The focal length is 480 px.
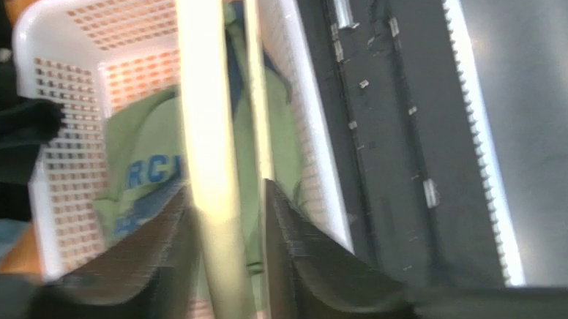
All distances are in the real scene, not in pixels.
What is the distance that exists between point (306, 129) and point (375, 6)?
0.599 ft

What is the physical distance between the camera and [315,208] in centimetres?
42.2

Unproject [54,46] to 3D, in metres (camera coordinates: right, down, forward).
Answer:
(-0.232, -0.114, 0.454)

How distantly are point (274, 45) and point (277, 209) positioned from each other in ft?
1.208

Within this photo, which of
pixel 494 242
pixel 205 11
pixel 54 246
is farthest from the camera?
pixel 494 242

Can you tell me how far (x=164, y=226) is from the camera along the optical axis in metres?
0.101

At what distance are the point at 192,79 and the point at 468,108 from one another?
434mm

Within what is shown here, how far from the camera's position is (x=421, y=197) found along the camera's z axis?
0.494 m

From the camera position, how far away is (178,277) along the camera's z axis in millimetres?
92

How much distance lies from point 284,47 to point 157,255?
36.5cm

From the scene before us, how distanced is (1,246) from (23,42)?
0.203 meters

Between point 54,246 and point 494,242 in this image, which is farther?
point 494,242

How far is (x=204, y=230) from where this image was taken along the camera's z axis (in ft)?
0.393

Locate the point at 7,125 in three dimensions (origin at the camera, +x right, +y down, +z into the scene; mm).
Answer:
(-203, -25, 328)

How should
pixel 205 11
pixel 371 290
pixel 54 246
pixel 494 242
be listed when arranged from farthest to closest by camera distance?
pixel 494 242, pixel 54 246, pixel 205 11, pixel 371 290

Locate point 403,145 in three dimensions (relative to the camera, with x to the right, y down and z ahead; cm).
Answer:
(12.0, -1.4, 49.9)

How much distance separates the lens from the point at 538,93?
19.37 inches

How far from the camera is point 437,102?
497 mm

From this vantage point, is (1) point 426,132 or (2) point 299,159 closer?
(2) point 299,159

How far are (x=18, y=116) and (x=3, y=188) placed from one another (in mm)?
171

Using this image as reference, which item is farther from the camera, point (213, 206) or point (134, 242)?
point (213, 206)

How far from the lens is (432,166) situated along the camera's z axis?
494 mm

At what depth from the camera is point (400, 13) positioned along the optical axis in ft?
1.651
